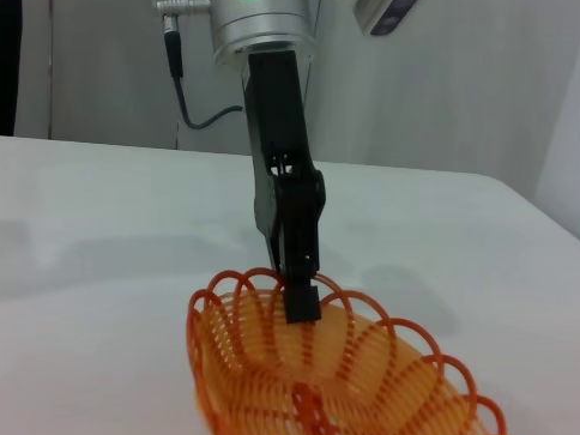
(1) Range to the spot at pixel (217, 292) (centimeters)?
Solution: About 50.8 centimeters
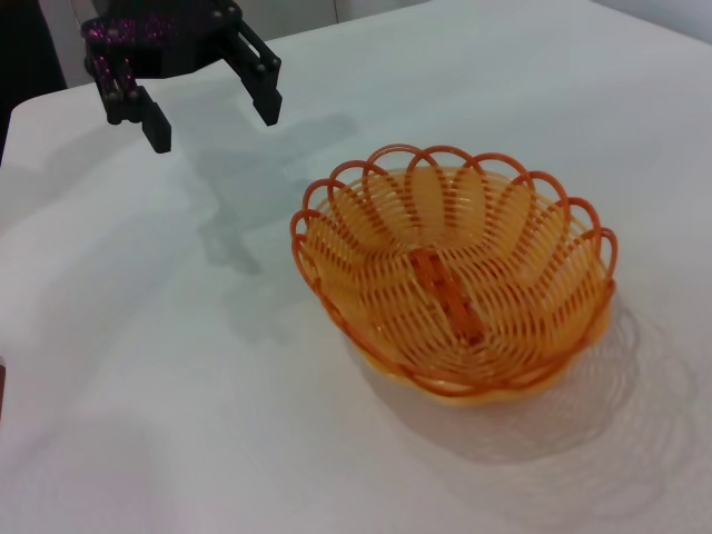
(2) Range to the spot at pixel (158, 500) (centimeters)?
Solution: About 28.2 centimeters
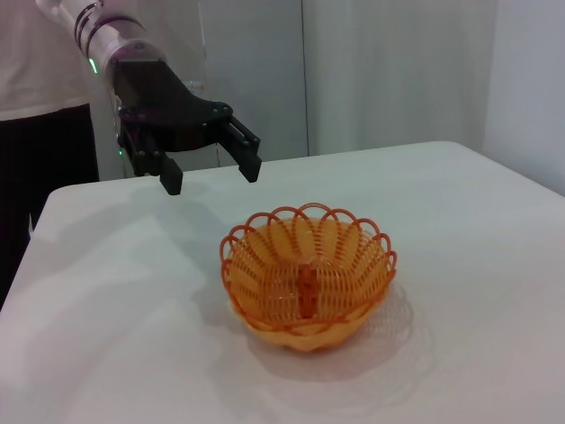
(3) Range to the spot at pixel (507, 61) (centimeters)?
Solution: About 77.6 centimeters
